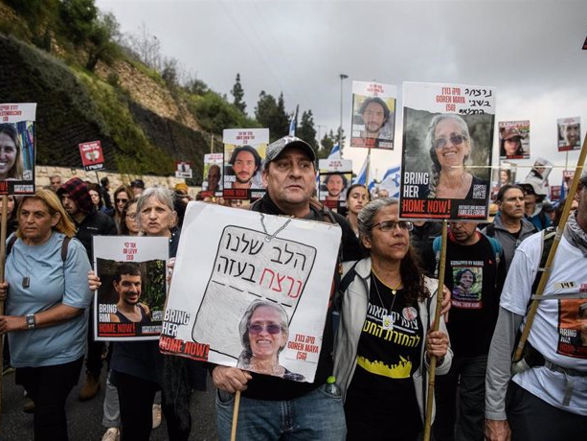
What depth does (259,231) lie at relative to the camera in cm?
181

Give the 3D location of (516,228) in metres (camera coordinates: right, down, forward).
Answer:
(2.21, 0.08, 4.14)

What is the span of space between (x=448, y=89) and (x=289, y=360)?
162 centimetres

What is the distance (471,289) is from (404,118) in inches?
66.2

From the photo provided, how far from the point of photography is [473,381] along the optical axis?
316 cm

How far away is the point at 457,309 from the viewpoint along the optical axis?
10.6 ft

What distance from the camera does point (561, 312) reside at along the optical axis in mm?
2052

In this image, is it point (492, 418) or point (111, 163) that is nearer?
point (492, 418)

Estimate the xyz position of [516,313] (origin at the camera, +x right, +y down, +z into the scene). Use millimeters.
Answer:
(1174, 486, 2200)

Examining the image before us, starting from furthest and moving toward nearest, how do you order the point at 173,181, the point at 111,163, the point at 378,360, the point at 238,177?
the point at 173,181, the point at 111,163, the point at 238,177, the point at 378,360

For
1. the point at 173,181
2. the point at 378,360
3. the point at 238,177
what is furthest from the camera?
the point at 173,181

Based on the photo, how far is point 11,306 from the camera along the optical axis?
9.46 ft

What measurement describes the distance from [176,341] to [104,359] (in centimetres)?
412

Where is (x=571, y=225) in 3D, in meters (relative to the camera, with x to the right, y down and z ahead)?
(1.42, 0.03, 2.15)

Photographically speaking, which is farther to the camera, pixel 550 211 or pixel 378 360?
pixel 550 211

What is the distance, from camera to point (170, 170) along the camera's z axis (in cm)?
2697

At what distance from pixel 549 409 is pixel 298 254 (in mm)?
1510

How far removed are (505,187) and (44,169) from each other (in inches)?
633

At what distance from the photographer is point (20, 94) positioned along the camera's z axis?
15.1 meters

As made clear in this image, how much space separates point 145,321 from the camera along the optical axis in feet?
8.95

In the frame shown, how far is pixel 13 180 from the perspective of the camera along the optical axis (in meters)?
3.44

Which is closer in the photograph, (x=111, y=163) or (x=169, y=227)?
(x=169, y=227)

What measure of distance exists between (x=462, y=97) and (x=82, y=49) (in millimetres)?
28885
